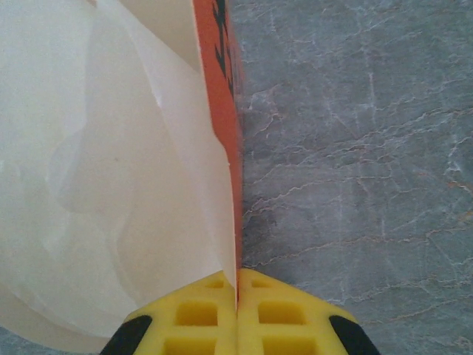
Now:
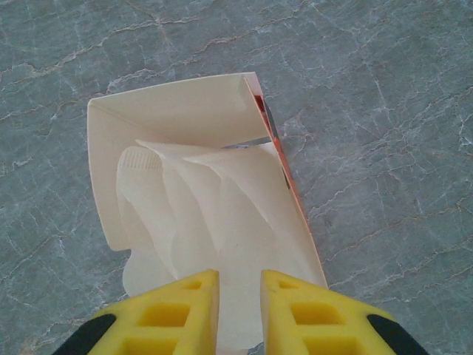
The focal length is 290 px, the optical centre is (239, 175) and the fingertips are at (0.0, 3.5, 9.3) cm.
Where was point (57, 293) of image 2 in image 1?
out of view
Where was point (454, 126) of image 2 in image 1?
[445, 146]
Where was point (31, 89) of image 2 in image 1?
out of view
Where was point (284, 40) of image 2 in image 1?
[278, 2]
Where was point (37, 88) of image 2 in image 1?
out of view
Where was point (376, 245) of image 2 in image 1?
[321, 260]
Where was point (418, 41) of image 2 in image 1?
[429, 41]
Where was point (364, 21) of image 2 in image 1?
[375, 3]
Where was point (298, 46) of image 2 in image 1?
[292, 13]
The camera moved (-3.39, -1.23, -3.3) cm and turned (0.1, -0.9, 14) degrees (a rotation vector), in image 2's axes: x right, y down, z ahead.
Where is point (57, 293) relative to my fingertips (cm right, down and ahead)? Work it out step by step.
Same point in image 1: out of view, so can't triangulate
Depth by eye ≈ 21.1 cm
Right of the camera ≈ -13.4 cm
Down from the camera ≈ 8.8 cm
From the fingertips = (right, down, depth) - fingertips = (-13.4, 8.8, 21.1) - (0.0, 3.5, 9.3) = (-13.4, 5.3, 11.8) cm
Is that point where the fingertips would close? no
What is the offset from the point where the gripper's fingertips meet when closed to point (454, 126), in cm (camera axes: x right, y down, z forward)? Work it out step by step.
Same point in image 1: (445, 146)
Lens distortion: small
With the camera's turn undone = (445, 146) rotated by (-0.1, 0.9, -14) degrees = (439, 96)
Disparity in y = 96 - 126 = -30 px
Pixels from centre = 96 - 175 = -79 px
Depth = (focal length × move down - pixels from centre × move ahead) / disparity = (290 × (-1.23) - (-79) × (-3.3)) / (-30) = (-356.7 - 260.7) / (-30) = -617.4 / (-30) = 20.6 cm
Right of the camera ≈ 15.5 cm
Down from the camera ≈ -3.5 cm
From the fingertips = (right, down, depth) - fingertips = (15.5, -3.5, 20.6) - (0.0, 3.5, 9.3) = (15.5, -7.0, 11.3) cm
Is that point where the fingertips would close? no
